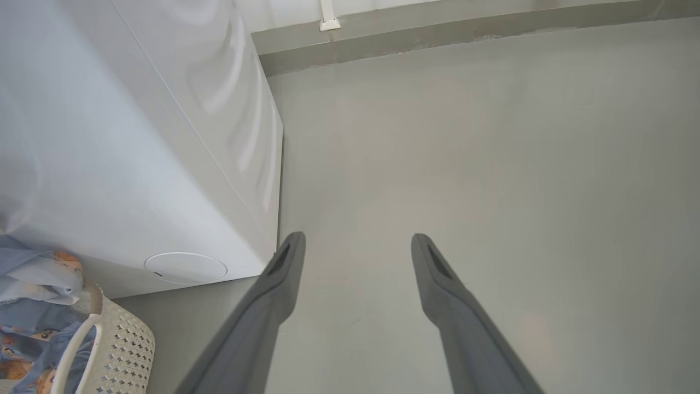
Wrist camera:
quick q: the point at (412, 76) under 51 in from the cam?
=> Yes
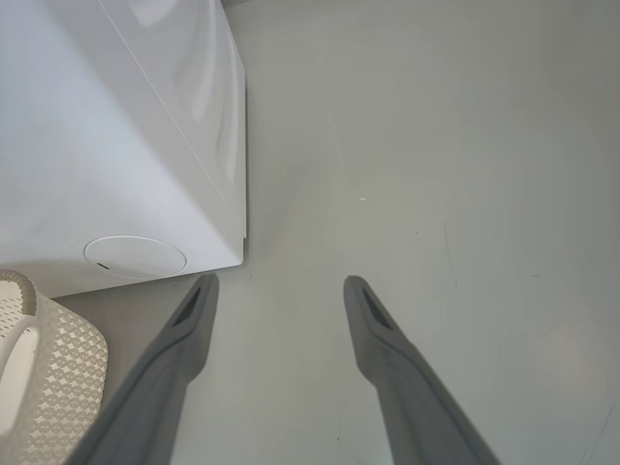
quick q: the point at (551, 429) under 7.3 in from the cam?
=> No
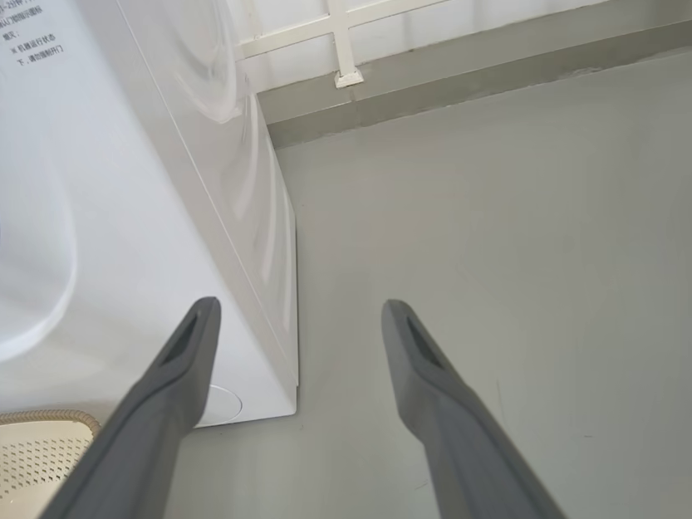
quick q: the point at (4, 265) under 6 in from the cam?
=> No
